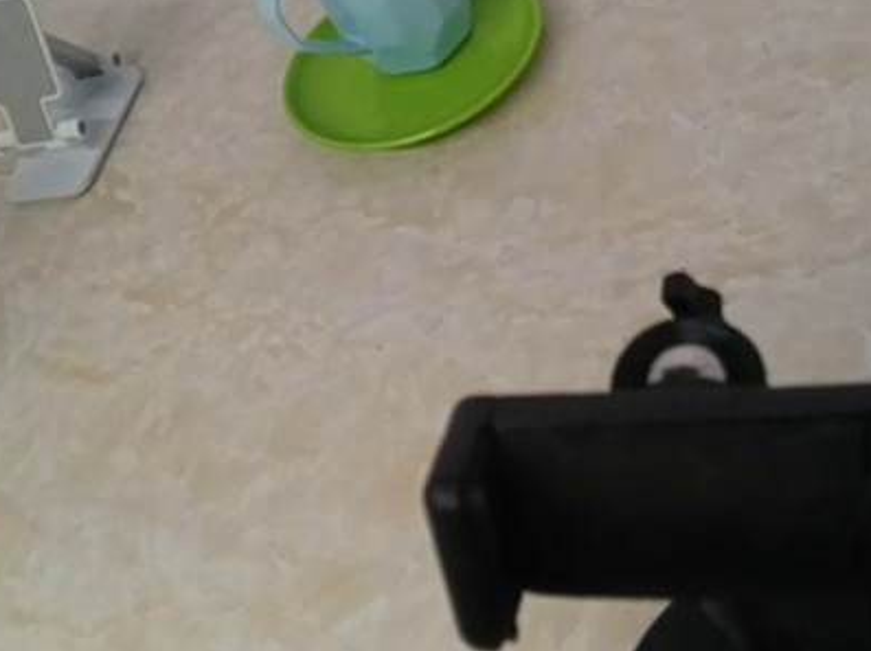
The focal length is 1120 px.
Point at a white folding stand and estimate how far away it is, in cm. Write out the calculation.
Location: (64, 97)
Edges: (30, 2), (91, 180)
Apparent size = √((91 - 30)² + (180 - 2)²) = 188 px
True size ≈ 11.2 cm
Depth = focal length × true size / apparent size = 1120 × 11.2 / 188 = 66.7 cm
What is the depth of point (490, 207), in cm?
53.5
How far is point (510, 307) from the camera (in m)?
0.489
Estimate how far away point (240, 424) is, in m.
0.488
